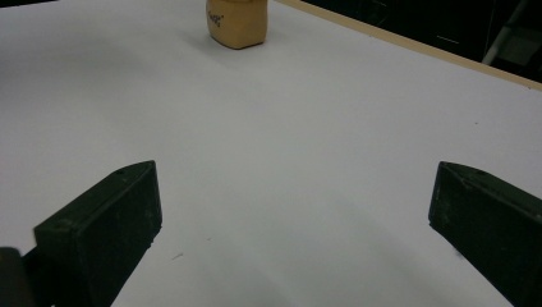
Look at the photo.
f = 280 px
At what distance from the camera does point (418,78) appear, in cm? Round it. Looks like 32 cm.
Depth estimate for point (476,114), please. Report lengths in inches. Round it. Looks like 11 in.
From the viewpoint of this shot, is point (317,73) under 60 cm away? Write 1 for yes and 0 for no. 1
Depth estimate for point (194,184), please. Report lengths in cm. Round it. Close to 19 cm.
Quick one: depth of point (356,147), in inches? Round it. The camera is 9 in from point (356,147).
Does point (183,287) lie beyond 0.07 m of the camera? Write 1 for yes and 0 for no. 1
